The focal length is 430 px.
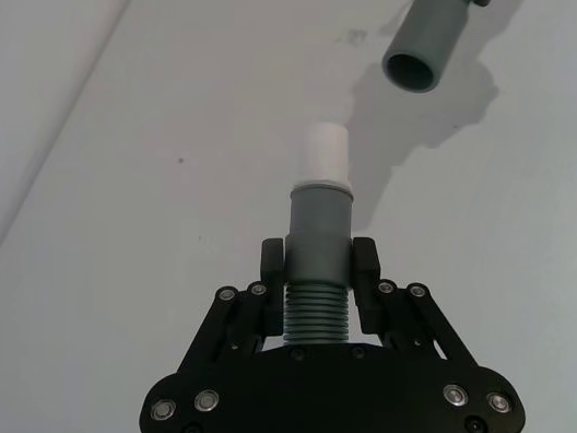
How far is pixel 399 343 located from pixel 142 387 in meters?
0.222

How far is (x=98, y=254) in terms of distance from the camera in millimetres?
355

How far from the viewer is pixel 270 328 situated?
149 millimetres

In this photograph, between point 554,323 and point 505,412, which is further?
point 554,323

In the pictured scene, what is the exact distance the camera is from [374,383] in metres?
0.106

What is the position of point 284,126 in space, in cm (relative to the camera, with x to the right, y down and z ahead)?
(-0.3, -7.7, 36.4)

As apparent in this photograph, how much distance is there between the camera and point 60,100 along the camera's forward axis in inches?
18.03

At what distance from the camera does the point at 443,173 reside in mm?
304

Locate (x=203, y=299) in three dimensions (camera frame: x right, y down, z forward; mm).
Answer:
(-60, 59, 312)

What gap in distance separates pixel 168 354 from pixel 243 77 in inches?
9.98

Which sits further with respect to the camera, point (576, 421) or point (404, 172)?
point (404, 172)

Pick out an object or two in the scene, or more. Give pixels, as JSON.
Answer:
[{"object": "open dark cuff", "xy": [424, 43]}]

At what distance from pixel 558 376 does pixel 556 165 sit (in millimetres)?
136

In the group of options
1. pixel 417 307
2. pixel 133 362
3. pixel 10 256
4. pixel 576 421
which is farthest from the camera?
pixel 10 256

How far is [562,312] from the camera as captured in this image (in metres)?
0.246

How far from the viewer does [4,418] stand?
0.317 m

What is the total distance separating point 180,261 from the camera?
1.084 feet

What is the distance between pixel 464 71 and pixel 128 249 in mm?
304
